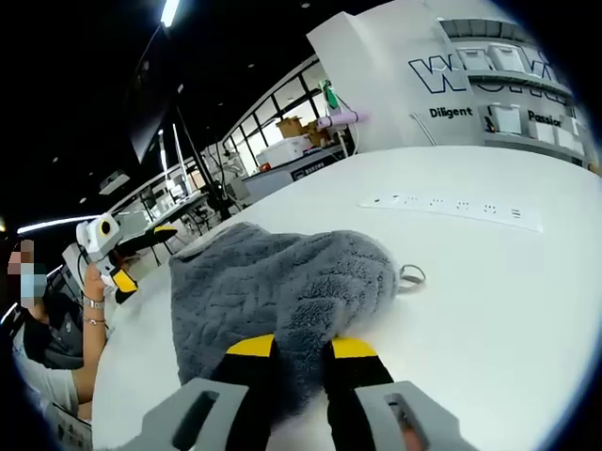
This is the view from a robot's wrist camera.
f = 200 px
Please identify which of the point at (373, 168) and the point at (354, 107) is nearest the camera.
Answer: The point at (373, 168)
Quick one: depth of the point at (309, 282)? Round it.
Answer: Roughly 0.12 meters
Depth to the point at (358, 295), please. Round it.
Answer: Roughly 0.10 meters
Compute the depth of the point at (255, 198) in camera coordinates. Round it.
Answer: Roughly 2.64 meters
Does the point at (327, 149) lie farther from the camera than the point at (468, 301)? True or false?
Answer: True
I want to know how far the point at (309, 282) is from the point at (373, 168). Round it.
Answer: Roughly 0.52 meters
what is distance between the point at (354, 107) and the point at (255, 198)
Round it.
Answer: Roughly 1.79 meters
